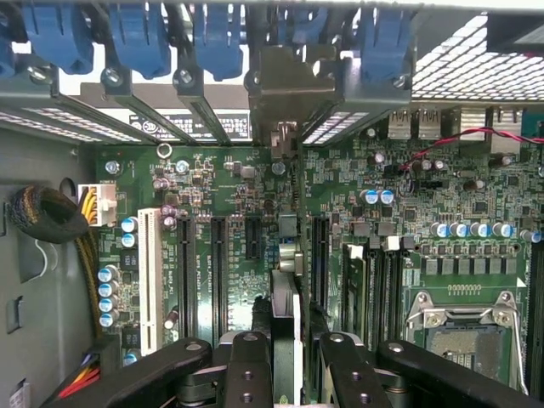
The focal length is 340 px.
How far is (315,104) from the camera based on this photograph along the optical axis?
0.110m

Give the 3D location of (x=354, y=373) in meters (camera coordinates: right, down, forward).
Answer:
(0.022, 0.043, 0.087)

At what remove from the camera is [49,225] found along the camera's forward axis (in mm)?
143

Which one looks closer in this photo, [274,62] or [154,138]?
[274,62]

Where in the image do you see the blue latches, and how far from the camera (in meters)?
(217, 34), 0.081 meters

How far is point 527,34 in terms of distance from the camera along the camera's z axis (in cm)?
7.0

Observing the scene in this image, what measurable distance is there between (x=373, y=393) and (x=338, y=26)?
9.2 cm

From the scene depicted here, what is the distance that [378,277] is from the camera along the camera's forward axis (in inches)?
8.23

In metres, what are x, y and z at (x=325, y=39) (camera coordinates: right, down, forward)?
(0.015, -0.046, 0.091)

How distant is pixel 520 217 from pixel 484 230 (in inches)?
1.17

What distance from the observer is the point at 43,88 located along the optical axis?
9.3 centimetres

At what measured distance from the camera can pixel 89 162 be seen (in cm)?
20.4

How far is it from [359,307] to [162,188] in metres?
0.134

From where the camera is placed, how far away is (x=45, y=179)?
0.165 m

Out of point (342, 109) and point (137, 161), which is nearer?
point (342, 109)

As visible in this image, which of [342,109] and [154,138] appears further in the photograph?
[154,138]

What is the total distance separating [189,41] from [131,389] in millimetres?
91

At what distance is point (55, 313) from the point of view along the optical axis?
0.173 metres

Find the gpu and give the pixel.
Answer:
[286, 314]
